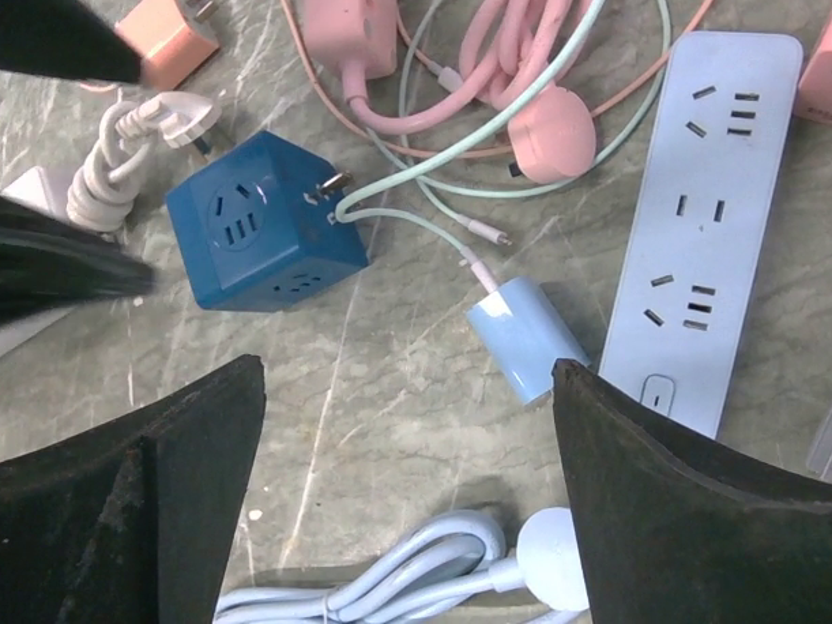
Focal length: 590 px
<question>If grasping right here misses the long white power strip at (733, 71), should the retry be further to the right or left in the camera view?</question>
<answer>Right</answer>
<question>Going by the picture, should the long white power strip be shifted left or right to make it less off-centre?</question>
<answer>Left</answer>
